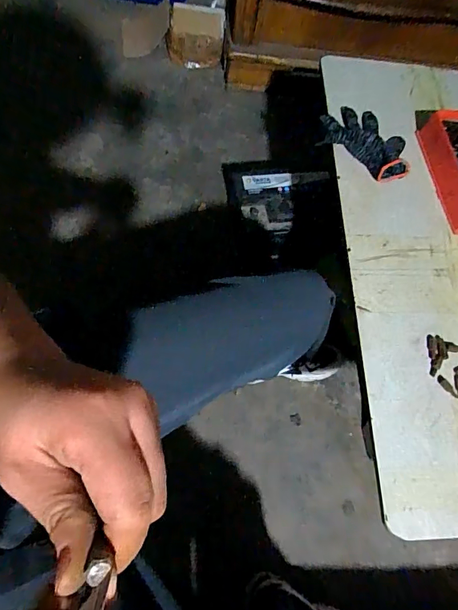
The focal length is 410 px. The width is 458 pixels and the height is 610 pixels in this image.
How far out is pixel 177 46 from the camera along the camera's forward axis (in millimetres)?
1206

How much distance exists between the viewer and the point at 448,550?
2.818 feet

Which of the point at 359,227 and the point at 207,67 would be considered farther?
the point at 207,67

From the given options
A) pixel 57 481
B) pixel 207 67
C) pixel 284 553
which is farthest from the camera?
pixel 207 67

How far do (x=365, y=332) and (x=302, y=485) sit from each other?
492mm

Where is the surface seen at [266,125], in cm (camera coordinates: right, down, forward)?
(11.3, -54.6, 121.5)

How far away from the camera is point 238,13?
105.6 cm

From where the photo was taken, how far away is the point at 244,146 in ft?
3.778

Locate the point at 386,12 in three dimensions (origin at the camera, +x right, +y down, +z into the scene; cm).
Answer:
(41.7, -77.6, 103.9)

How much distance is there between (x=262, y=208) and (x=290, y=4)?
57.1 cm

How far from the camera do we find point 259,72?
46.97 inches

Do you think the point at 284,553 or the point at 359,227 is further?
the point at 284,553

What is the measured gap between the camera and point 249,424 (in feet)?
3.006

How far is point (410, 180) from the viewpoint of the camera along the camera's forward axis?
2.125 ft

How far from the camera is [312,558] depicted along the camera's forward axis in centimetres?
84.5

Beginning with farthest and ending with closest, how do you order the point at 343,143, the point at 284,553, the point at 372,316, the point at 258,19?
1. the point at 258,19
2. the point at 284,553
3. the point at 343,143
4. the point at 372,316

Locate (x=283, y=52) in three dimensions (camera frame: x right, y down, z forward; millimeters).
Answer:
(157, -724, 1137)

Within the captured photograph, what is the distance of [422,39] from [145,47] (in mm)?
844

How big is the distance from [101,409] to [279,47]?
4.071 feet

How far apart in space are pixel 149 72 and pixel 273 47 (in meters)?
0.375

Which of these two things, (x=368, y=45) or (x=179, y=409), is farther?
(x=368, y=45)

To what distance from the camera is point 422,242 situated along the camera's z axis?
0.614m

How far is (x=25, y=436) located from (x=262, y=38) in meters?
1.245
